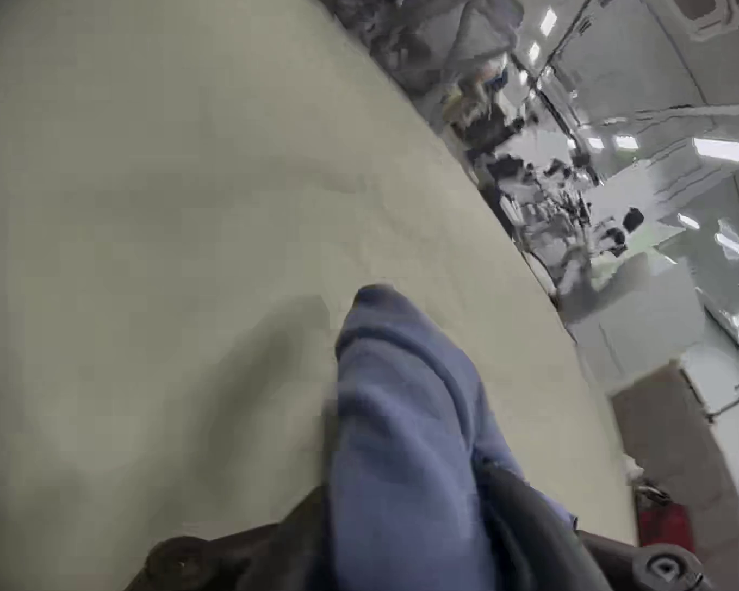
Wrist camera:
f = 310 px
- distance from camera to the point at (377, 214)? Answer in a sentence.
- The camera is 10.8 inches from the point at (377, 214).
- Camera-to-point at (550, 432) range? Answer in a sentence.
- I'd estimate 12.6 inches.
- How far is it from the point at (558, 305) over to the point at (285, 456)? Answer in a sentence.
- That's roughly 125.6 inches.
